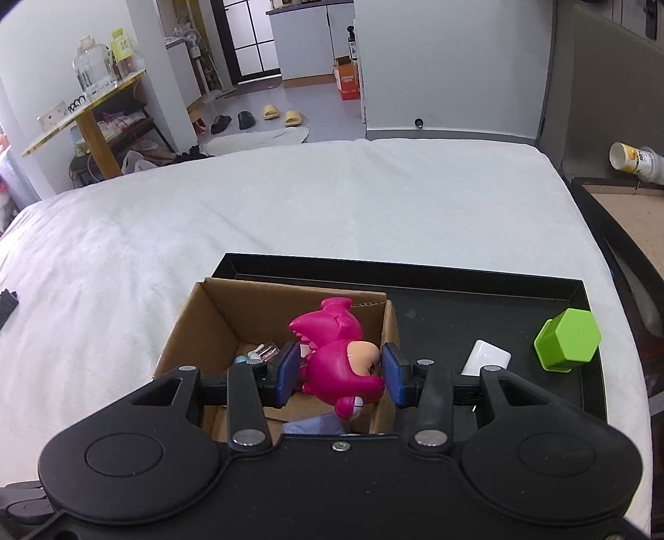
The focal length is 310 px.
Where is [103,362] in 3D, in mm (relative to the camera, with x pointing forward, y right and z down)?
(301, -304, 112)

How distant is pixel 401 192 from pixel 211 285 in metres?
0.31

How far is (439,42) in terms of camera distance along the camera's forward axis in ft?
3.42

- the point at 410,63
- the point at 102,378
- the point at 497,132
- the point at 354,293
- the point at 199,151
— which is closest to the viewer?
the point at 354,293

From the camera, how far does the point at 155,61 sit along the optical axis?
118.8 cm

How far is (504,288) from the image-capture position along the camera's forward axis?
0.29 m

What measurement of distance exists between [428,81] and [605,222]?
1178 mm

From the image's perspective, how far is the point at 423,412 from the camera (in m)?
0.07

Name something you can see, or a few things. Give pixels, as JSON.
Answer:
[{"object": "yellow-edged table", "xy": [87, 110]}]

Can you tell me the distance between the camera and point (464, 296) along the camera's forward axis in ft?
1.00

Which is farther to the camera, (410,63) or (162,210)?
(410,63)

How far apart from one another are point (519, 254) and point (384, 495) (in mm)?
366

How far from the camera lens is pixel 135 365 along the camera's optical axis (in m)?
0.30

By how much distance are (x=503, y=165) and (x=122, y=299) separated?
0.64m

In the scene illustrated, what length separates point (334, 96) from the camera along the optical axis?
78.56 inches

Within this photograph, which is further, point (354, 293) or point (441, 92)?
point (441, 92)

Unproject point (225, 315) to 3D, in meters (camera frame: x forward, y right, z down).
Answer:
(0.261, -0.103, 0.036)

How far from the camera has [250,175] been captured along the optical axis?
1.733 ft
